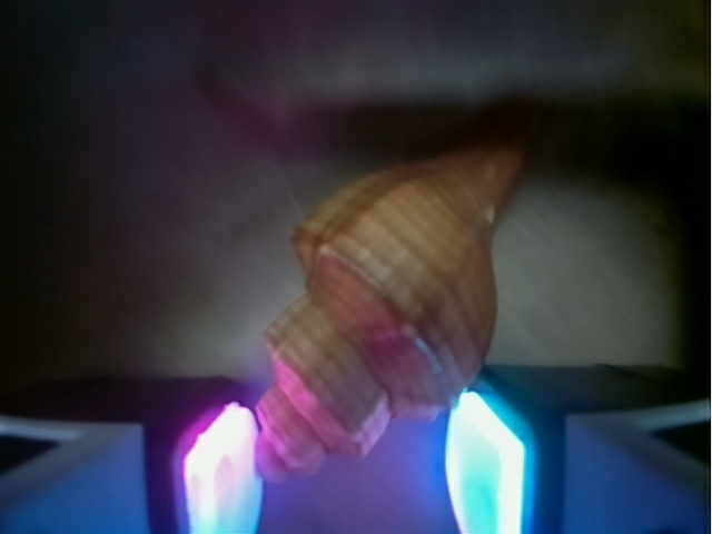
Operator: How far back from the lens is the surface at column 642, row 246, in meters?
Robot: From the viewpoint of this photo, the surface at column 642, row 246 is 0.088 m away.
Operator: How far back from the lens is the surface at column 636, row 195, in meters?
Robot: From the viewpoint of this photo, the surface at column 636, row 195 is 0.089 m away.
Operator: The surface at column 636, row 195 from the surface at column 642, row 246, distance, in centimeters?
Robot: The estimated distance from the surface at column 642, row 246 to the surface at column 636, row 195 is 1.3 cm.
